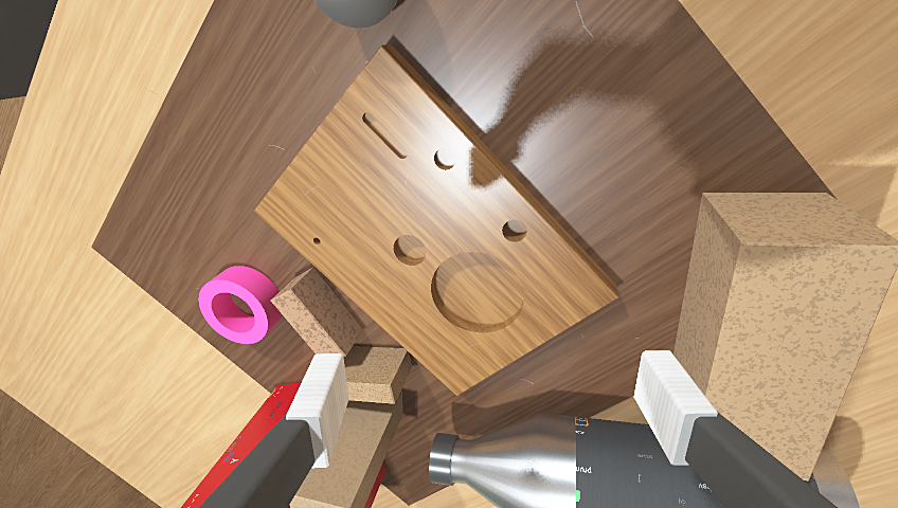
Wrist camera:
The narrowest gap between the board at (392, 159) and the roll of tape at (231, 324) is 47 mm.
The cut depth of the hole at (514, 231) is 9 mm.
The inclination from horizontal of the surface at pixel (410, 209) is 0°.
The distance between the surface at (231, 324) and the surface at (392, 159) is 174 mm.
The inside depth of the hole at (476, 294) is 8 mm.
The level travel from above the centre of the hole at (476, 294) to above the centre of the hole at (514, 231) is 45 mm.
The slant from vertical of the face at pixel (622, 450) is 9°.
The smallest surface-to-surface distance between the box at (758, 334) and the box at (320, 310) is 191 mm.
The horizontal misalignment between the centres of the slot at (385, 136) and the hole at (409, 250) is 63 mm.
